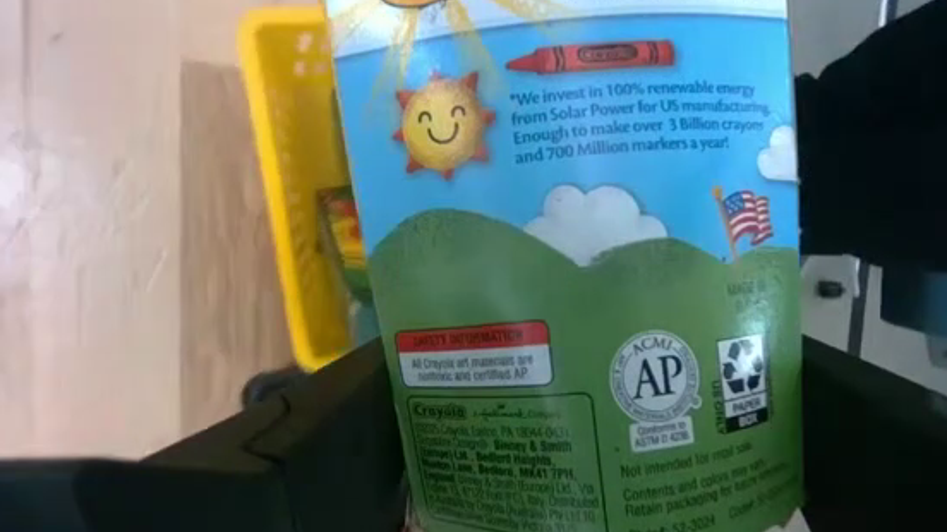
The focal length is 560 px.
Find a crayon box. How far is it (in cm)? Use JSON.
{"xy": [572, 229], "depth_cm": 7.5}
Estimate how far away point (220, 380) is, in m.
0.217
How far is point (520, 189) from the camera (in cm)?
7.6
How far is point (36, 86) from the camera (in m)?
0.183
